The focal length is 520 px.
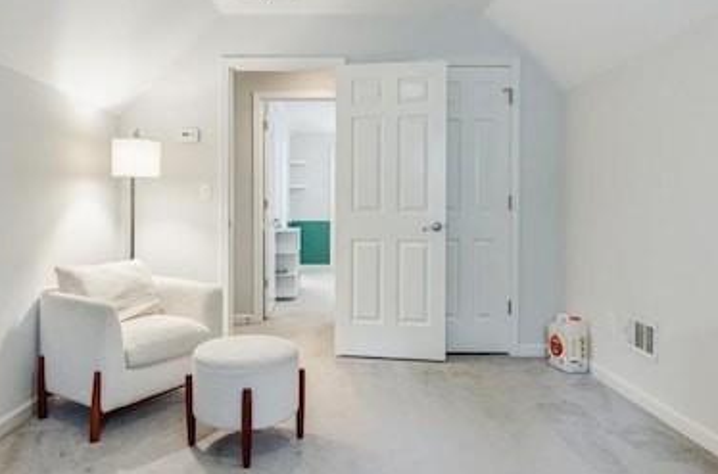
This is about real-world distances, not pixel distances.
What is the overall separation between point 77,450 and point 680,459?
250 cm

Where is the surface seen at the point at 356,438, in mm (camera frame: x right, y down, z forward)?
(-23, 896, 2401)

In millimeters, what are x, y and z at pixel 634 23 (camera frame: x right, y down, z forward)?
(1376, -1081, 2694)

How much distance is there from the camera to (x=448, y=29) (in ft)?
12.0

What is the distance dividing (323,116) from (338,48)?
14.5ft

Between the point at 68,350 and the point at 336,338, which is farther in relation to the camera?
the point at 336,338

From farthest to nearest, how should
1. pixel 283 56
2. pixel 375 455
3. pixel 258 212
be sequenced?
pixel 258 212, pixel 283 56, pixel 375 455

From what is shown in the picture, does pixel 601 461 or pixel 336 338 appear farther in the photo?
pixel 336 338

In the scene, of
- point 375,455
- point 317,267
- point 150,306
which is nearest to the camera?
point 375,455

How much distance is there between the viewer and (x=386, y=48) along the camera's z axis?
12.0 ft

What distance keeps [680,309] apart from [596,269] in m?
0.77

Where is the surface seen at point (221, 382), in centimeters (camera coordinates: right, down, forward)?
(-56, 59, 212)

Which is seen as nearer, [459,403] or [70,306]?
[70,306]

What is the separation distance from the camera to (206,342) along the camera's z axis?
2.47 metres

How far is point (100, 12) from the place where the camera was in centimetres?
247

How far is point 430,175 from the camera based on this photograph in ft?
11.6

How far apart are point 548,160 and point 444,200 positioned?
32.7 inches

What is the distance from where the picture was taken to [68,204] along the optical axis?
9.21ft

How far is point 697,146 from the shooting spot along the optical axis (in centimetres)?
245

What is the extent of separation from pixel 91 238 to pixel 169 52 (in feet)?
4.41

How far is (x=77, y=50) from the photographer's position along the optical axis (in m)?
2.56

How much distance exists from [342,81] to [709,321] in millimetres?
2448

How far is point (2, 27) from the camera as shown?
2.02 metres
